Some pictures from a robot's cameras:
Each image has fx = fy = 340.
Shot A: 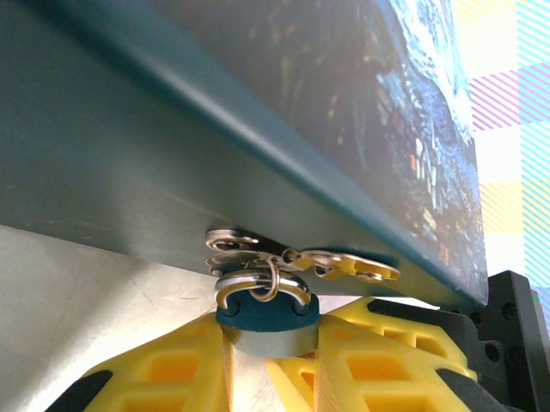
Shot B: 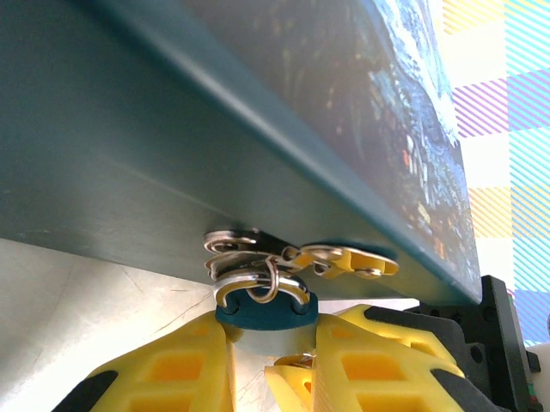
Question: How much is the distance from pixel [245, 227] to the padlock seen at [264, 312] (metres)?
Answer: 0.026 m

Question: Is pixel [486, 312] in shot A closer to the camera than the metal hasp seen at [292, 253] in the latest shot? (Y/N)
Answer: N

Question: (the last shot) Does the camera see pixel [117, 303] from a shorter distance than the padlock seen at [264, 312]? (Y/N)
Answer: N

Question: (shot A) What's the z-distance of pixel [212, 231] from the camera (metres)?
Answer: 0.071 m

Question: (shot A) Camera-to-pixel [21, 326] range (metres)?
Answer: 0.085 m

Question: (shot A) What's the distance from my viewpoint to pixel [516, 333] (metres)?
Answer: 0.120 m

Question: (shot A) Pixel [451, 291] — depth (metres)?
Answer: 0.095 m

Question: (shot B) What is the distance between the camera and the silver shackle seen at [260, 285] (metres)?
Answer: 0.078 m

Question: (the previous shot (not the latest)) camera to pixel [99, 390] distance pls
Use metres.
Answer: 0.058 m

